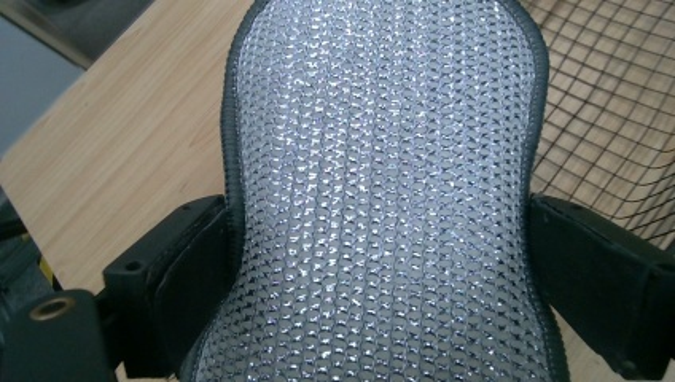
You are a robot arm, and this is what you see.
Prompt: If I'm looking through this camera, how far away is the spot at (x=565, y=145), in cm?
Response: Approximately 22.6 cm.

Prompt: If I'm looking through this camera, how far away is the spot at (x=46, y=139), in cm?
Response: Approximately 35.9 cm.

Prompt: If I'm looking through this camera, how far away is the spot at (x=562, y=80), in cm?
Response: Approximately 23.8 cm.

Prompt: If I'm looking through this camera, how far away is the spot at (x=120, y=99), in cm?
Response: Approximately 35.0 cm.

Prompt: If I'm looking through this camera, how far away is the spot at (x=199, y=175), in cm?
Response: Approximately 29.5 cm.

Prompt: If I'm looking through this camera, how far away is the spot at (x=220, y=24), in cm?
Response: Approximately 34.6 cm.

